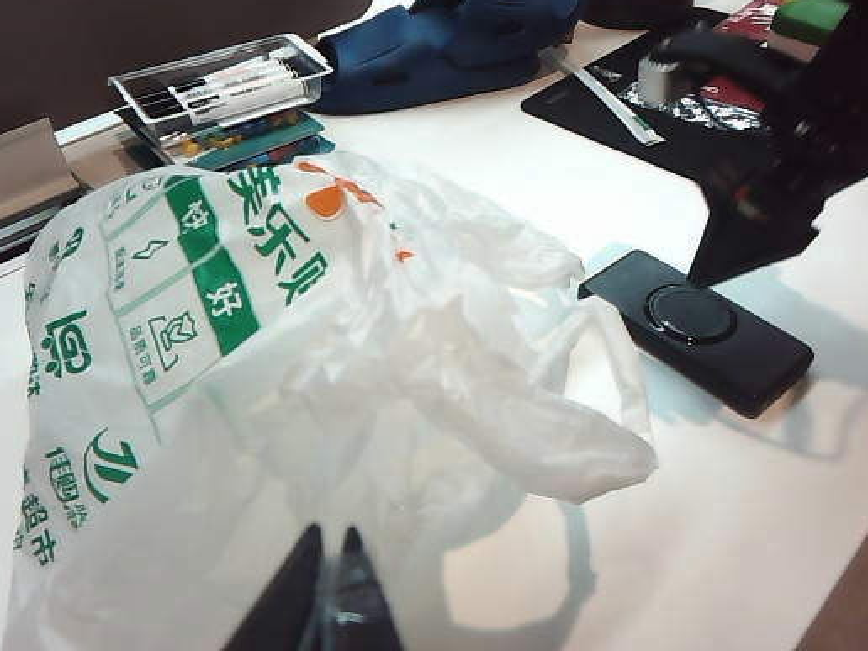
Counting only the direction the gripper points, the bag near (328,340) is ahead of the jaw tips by 15.5 centimeters.
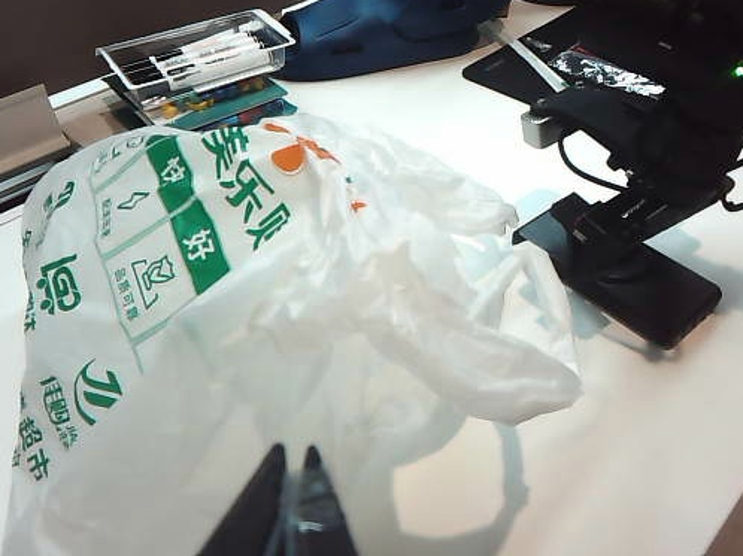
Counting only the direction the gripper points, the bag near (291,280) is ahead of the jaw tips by 15.5 centimeters.
